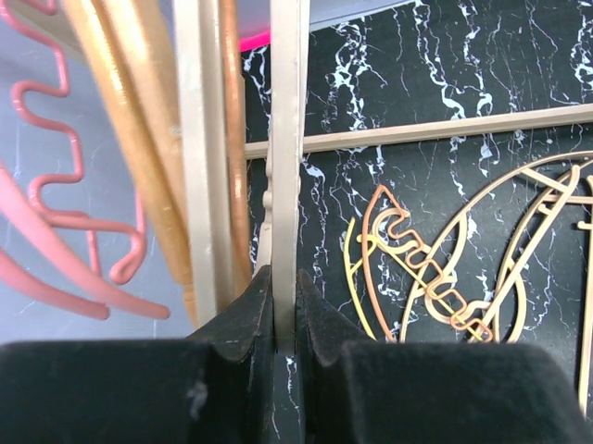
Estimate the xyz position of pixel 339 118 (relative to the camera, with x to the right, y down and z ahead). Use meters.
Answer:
(0.077, -0.164, 0.565)

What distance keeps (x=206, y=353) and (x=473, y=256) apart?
1.748ft

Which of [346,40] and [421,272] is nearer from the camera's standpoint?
[421,272]

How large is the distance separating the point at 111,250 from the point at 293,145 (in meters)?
0.36

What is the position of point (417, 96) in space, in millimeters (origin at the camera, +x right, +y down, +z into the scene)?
(190, -190, 538)

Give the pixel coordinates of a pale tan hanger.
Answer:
(287,157)

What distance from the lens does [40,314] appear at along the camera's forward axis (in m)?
0.31

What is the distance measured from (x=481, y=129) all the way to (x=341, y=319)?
50.0 cm

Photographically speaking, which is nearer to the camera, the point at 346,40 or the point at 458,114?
the point at 458,114

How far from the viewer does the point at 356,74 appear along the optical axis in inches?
22.21

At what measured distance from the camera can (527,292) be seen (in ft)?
1.57

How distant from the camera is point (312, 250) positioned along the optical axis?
0.56 metres

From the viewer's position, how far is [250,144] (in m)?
0.55

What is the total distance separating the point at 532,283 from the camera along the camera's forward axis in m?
0.48

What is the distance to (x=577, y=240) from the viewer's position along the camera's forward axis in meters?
0.47

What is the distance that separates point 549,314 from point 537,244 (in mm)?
93

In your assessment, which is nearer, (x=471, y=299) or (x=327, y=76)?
(x=471, y=299)

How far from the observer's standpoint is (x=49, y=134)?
33.5 centimetres
